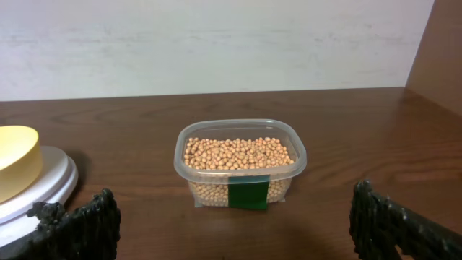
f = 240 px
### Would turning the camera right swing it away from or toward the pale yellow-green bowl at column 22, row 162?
away from

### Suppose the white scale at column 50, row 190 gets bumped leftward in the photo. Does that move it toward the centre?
no

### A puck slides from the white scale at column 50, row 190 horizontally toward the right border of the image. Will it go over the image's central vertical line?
yes

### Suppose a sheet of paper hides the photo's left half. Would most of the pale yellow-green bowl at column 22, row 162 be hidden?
yes

